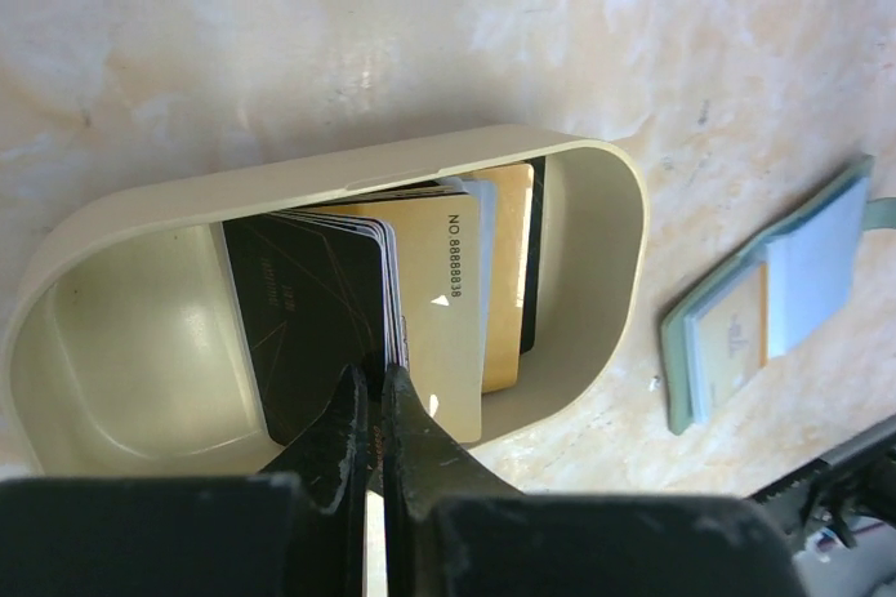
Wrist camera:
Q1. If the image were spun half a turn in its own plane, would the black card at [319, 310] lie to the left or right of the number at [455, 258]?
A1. right

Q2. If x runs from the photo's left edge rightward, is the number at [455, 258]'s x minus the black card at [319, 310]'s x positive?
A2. yes

